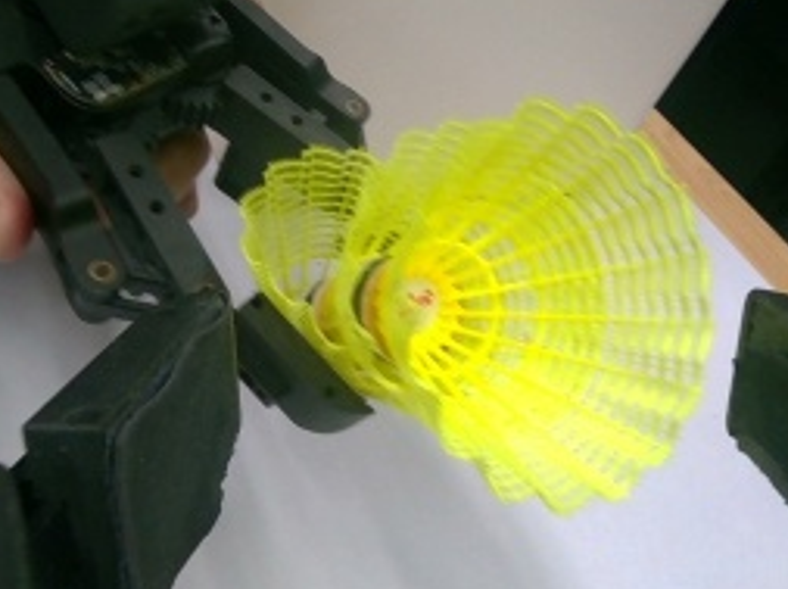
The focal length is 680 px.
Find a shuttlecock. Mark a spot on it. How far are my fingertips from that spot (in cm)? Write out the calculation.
Where the fingertips would meet: pixel (479, 322), depth ≈ 11.2 cm
Shuttlecock: pixel (484, 269), depth ≈ 16.9 cm
Forward = object depth - fingertip depth = 16.9 - 11.2 = 5.7 cm
Right of the fingertips ≈ 0.6 cm
Down from the fingertips ≈ -1.0 cm
Straight-line distance = √(forward² + right² + down²) = √(5.7² + 0.6² + (-1.0)²) = 5.8 cm
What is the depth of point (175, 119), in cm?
17.9
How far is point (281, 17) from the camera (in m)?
0.256
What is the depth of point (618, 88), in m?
0.354
